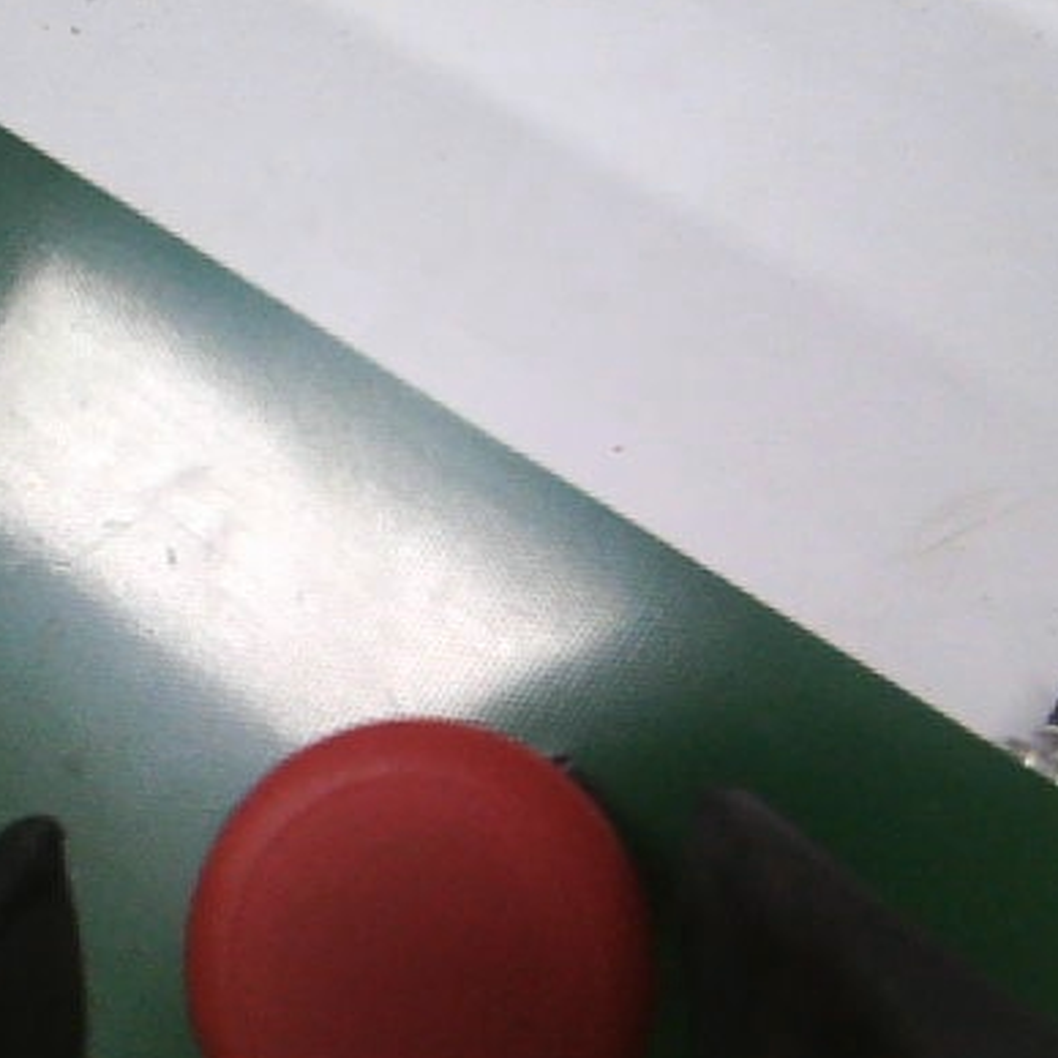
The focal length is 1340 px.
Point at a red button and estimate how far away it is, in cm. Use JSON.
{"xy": [421, 914], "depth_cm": 11.8}
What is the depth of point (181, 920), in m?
0.182
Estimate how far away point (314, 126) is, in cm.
27.8
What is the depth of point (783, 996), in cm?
9.5
